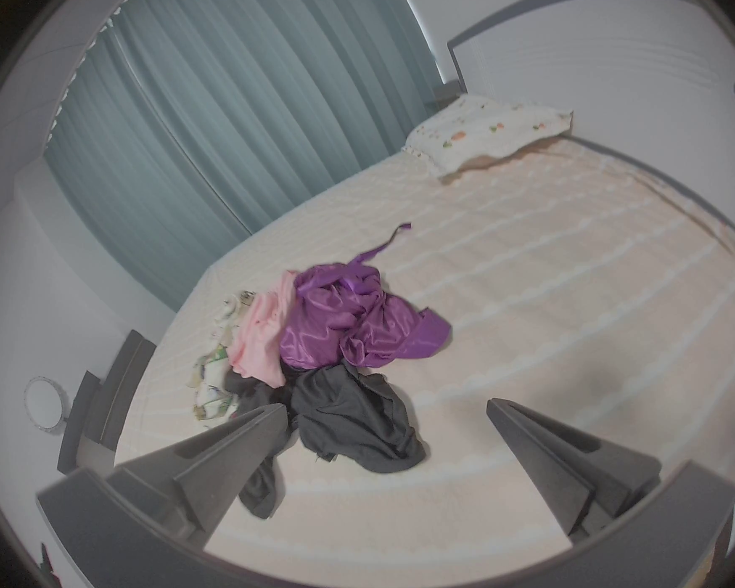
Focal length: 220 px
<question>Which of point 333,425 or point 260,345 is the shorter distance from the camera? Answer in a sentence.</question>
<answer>Checking point 333,425 against point 260,345, the one with less depth is point 333,425.</answer>
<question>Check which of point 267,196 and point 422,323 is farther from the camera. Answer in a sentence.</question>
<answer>Between point 422,323 and point 267,196, the one that lies farther from the camera is point 267,196.</answer>
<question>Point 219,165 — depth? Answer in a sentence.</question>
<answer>The distance from the camera to point 219,165 comes out to 1237 mm.</answer>
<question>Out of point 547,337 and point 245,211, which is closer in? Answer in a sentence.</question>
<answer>Of point 547,337 and point 245,211, the camera is closer to point 547,337.</answer>
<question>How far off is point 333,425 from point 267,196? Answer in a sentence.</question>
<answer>The distance from point 267,196 to point 333,425 is 1645 mm.</answer>
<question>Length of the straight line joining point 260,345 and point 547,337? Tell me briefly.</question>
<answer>Straight-line distance, point 260,345 to point 547,337: 370 mm.</answer>
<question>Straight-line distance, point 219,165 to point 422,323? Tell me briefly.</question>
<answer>Straight-line distance, point 219,165 to point 422,323: 1761 mm.</answer>
